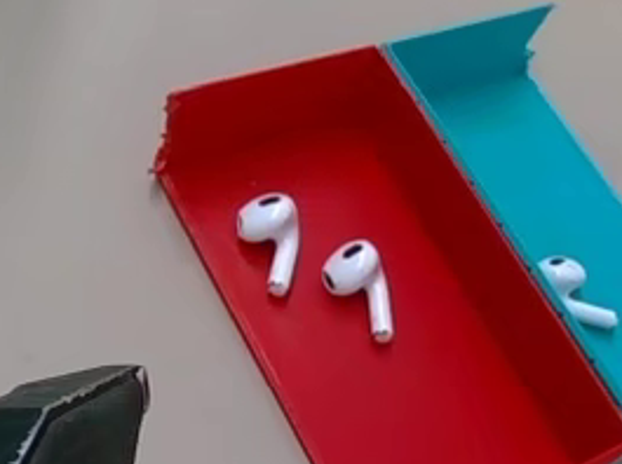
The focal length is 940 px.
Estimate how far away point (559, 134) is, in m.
0.336
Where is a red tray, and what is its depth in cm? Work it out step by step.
Position in the image: (454, 373)
Edges: (255, 355), (496, 225)
Size in the image = √((496 − 255)² + (355 − 225)²) = 274 px
Real size ≈ 7.9 cm
Distance = focal length × real size / size in the image = 940 × 7.9 / 274 = 27.1 cm
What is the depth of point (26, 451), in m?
0.071
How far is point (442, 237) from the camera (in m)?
0.291
